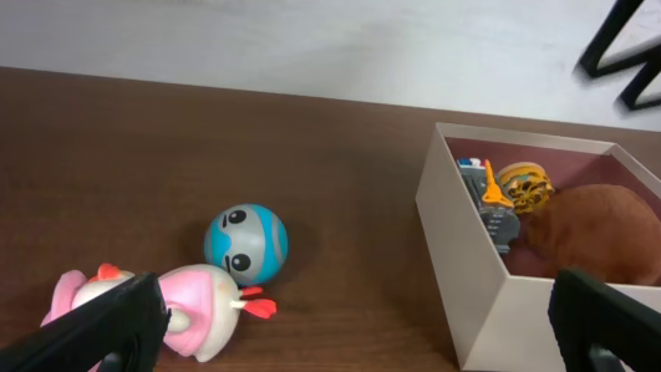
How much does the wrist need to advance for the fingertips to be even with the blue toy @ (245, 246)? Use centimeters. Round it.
14 cm
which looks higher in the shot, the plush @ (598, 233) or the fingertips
the plush @ (598, 233)
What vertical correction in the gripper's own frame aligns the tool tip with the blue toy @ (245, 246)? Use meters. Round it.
down by 0.11 m
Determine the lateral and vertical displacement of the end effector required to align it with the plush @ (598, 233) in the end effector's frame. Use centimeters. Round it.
right by 19 cm; down by 13 cm
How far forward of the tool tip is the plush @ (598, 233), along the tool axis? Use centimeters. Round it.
18 cm
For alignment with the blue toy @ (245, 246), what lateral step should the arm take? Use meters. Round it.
left by 0.08 m
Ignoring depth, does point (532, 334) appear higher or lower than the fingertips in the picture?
lower
